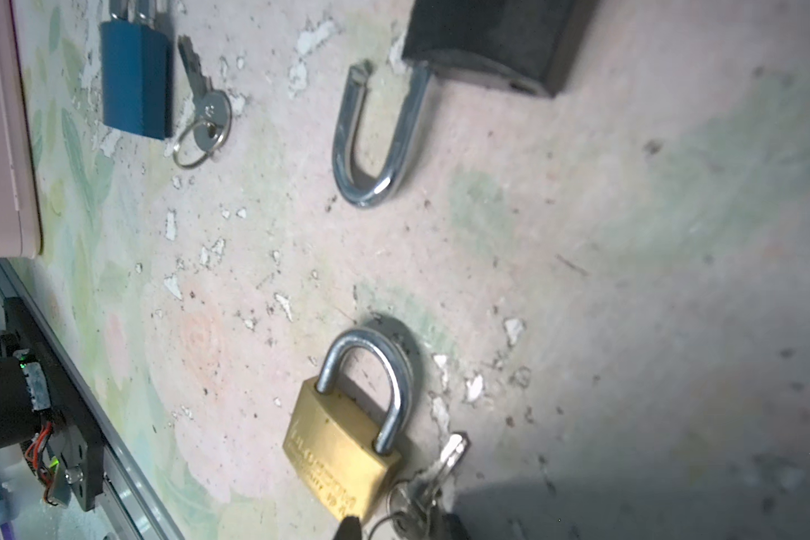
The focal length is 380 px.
Sideways move to line up with the black padlock at <488, 26>, please.
17 millimetres to the right
State the up/down offset of the brass padlock at <343, 450> from the gripper's pointing line in the gripper's own frame.
12 millimetres up
which way in the cam pic up or down so the jaws face the black padlock at <488, 26>
up
